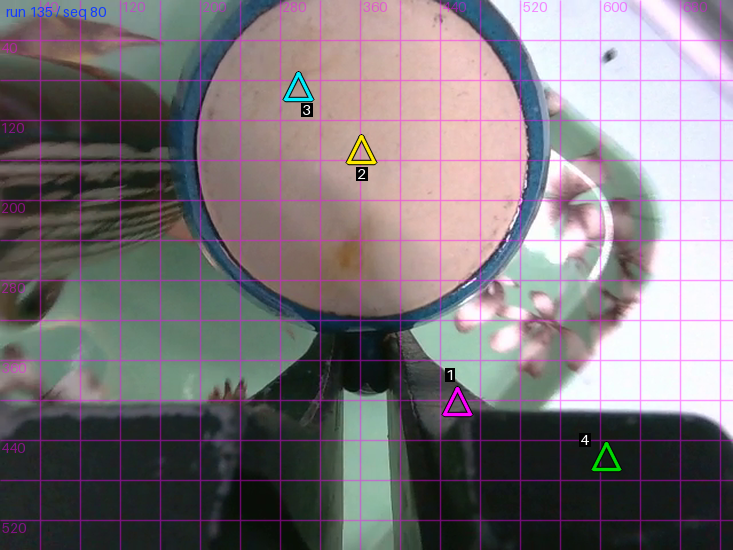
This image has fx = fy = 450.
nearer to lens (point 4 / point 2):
Point 4
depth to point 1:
79 mm
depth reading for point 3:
102 mm
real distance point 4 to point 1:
48 mm
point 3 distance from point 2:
20 mm
